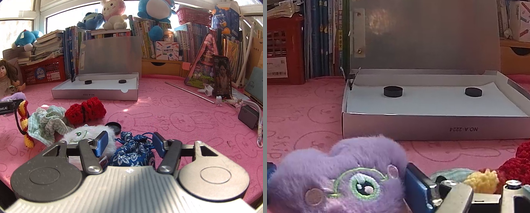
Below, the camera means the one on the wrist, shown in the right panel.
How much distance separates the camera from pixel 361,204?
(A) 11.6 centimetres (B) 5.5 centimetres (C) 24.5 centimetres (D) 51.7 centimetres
A
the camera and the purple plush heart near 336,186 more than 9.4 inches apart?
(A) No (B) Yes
A
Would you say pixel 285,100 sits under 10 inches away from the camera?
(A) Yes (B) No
B
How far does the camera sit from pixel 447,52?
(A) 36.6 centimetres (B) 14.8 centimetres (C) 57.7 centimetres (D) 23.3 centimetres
C
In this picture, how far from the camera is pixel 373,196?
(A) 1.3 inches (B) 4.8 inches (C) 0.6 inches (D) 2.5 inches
B
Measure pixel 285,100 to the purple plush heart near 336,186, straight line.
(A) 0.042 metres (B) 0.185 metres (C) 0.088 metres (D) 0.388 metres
D
